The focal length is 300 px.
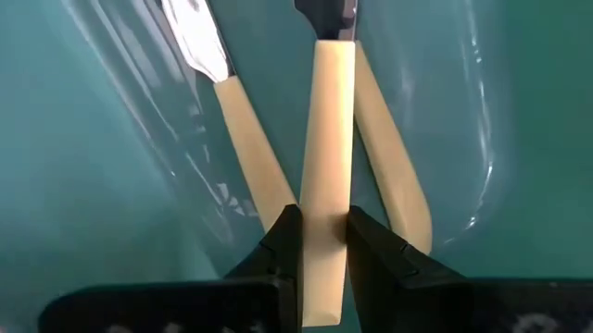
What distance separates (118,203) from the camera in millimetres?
120

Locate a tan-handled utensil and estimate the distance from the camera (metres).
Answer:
[326, 166], 0.094 metres

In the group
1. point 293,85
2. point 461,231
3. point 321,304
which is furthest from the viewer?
point 461,231

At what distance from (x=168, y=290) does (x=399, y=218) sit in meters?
0.128

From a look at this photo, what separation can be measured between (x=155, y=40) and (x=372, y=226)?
97 mm

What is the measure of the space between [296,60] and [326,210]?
6.2cm

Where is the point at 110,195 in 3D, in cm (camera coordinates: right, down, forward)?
(-7.6, 1.2, 11.8)

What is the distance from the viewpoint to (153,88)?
112mm

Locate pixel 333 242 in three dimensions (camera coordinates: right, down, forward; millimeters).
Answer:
(10, 25, 96)

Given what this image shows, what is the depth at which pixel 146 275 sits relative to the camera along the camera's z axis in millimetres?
130

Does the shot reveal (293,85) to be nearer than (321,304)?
No

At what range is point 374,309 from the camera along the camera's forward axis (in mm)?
72

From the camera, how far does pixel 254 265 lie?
6.4cm

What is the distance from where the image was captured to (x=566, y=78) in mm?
116

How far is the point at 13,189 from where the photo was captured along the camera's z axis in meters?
0.113

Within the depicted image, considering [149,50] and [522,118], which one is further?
[522,118]

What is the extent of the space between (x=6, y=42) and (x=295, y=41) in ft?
0.324

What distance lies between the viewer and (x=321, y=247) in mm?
96
